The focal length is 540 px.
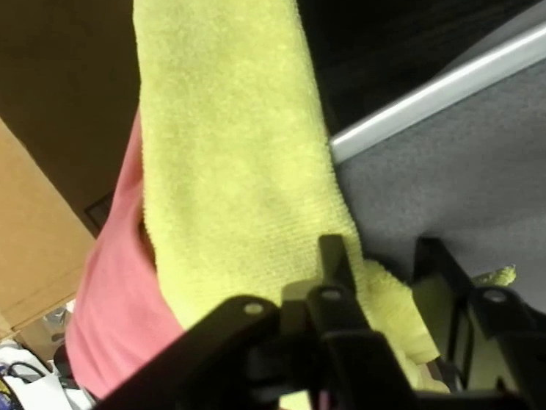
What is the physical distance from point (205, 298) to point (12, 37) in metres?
0.290

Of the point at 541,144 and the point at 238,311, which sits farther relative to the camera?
the point at 541,144

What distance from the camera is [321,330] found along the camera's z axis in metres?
0.109

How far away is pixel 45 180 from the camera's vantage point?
35.4cm

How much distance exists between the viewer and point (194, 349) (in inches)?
4.17

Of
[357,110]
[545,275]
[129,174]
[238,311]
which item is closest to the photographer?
[238,311]

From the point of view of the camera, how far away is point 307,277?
167 mm

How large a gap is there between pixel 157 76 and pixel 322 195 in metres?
0.071

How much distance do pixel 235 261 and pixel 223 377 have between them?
2.69 inches

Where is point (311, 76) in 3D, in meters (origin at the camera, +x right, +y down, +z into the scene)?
(0.013, -0.044, 0.183)

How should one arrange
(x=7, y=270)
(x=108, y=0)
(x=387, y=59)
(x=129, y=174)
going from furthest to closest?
(x=387, y=59)
(x=108, y=0)
(x=7, y=270)
(x=129, y=174)

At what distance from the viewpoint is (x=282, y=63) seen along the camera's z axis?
0.592ft

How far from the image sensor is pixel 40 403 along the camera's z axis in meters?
1.028

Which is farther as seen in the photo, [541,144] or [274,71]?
[274,71]

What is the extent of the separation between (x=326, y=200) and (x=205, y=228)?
1.59 inches

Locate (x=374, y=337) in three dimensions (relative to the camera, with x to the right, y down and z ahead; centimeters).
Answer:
(1.9, 2.5, 10.3)

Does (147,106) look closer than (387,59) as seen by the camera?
Yes

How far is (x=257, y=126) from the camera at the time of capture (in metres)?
0.174

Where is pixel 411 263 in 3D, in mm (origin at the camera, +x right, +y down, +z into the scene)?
(46, 19, 179)

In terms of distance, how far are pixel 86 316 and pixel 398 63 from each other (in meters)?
1.137

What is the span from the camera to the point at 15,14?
0.384m

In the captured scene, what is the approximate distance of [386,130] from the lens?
15.9 centimetres

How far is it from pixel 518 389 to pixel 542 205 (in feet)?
0.255
